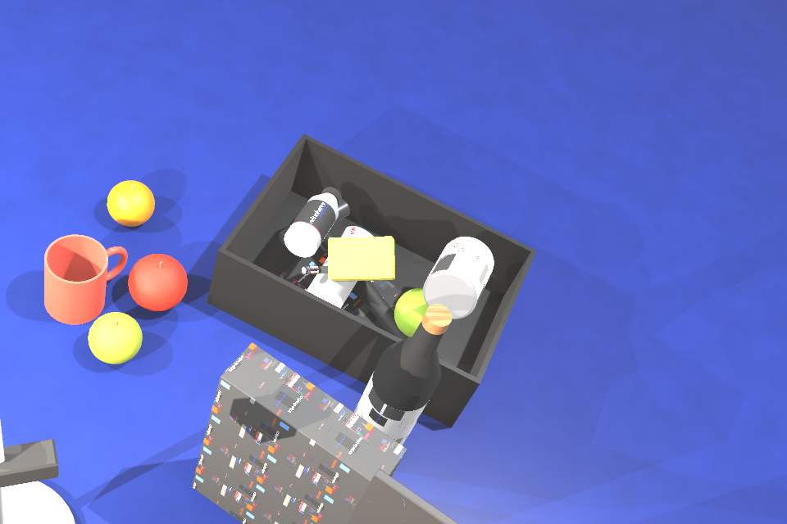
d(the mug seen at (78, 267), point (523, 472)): 2 ft
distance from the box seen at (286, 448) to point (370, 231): 2 ft
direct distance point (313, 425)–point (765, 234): 4 ft
